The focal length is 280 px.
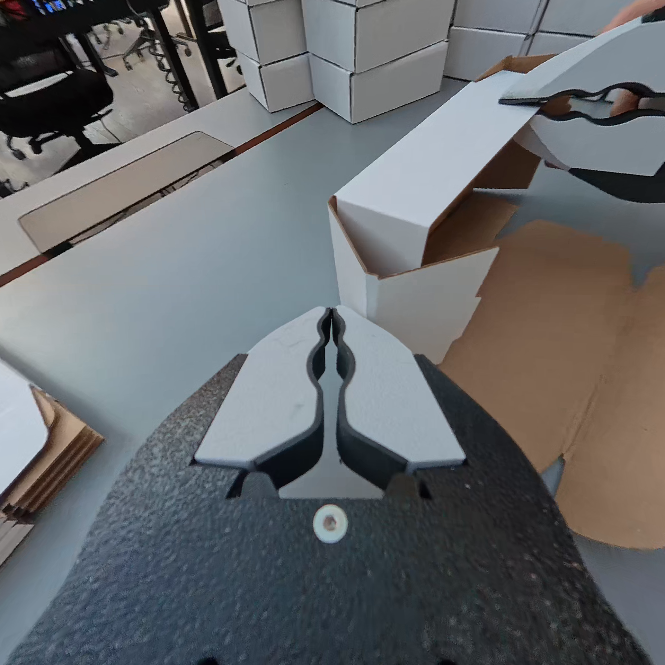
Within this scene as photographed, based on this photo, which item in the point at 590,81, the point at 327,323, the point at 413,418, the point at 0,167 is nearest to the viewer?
the point at 413,418

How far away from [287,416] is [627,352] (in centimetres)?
23.8

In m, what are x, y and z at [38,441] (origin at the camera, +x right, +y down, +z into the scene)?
(-0.169, 0.063, 0.160)

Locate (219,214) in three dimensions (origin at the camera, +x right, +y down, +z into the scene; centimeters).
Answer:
(-12.3, -12.9, 30.4)

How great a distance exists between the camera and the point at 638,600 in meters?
0.127

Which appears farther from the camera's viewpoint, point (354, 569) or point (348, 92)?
point (348, 92)

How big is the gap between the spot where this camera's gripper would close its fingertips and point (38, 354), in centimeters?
25.1

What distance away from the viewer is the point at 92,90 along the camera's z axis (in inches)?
52.08

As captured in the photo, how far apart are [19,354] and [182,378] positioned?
14.6 centimetres

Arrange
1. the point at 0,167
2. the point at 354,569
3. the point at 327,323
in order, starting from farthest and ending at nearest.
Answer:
the point at 0,167 → the point at 327,323 → the point at 354,569

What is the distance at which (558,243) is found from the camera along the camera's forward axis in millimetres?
241

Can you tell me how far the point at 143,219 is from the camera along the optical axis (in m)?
0.310

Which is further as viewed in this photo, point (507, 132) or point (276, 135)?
point (276, 135)

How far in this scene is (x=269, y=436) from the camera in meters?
0.068

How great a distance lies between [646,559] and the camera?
13.4cm

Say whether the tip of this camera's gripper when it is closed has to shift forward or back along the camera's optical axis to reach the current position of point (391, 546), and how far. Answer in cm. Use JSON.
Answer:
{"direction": "back", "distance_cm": 9.7}

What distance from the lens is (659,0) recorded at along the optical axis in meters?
0.143

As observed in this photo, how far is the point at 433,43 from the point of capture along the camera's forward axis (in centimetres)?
36.2

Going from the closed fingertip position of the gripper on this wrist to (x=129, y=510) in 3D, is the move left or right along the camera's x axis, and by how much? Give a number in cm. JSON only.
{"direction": "left", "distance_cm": 3.9}

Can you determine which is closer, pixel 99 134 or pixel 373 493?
pixel 373 493

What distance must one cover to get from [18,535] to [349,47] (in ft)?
1.664

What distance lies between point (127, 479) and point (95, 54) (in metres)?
2.349

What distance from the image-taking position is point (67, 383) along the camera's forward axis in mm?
208

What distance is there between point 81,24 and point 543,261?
176.3cm

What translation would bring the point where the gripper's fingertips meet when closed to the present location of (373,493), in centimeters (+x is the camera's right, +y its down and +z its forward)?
(2.4, 10.1, 1.4)

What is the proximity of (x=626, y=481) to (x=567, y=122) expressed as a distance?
198mm

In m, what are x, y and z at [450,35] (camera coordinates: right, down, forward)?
(0.168, -0.425, 0.398)
